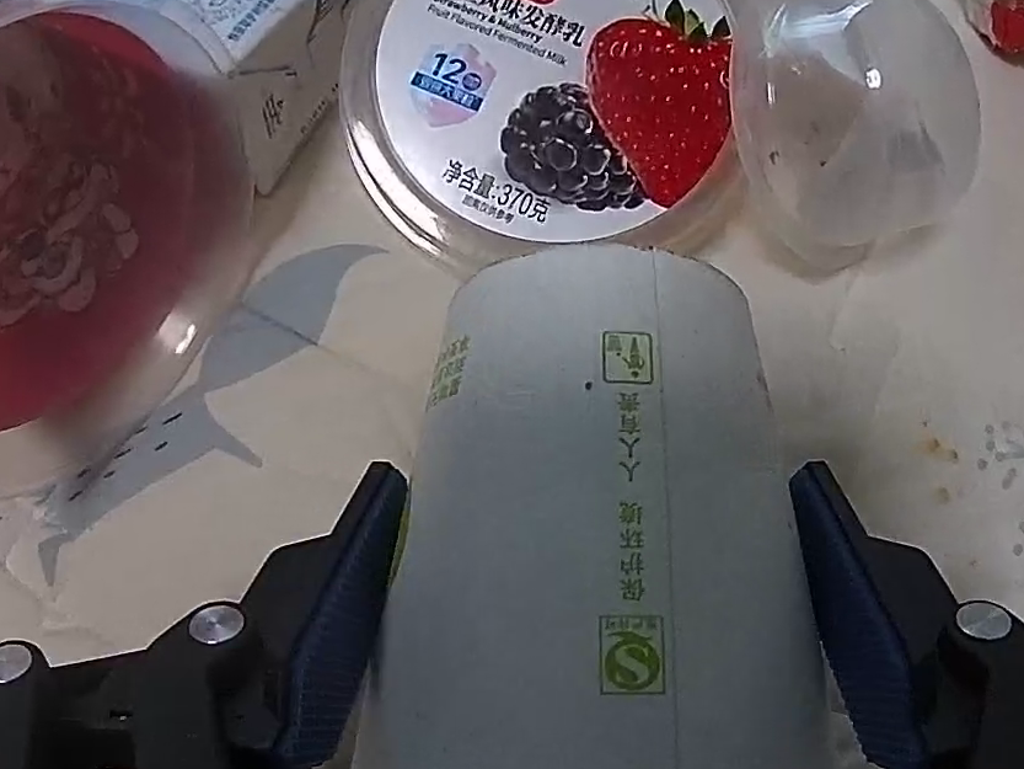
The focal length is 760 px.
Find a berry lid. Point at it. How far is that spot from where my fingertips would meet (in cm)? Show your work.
Where the fingertips would meet: pixel (591, 483), depth ≈ 13.1 cm
Berry lid: pixel (536, 55), depth ≈ 14.8 cm
Forward = object depth − fingertip depth = 14.8 − 13.1 = 1.7 cm
Right of the fingertips ≈ -1.1 cm
Down from the fingertips ≈ -8.1 cm
Distance = √(forward² + right² + down²) = √(1.7² + (-1.1)² + (-8.1)²) = 8.3 cm
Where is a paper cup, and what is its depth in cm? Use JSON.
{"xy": [598, 677], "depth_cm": 8.0}
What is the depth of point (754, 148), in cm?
14.7
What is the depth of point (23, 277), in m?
0.137
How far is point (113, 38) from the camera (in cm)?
11.2
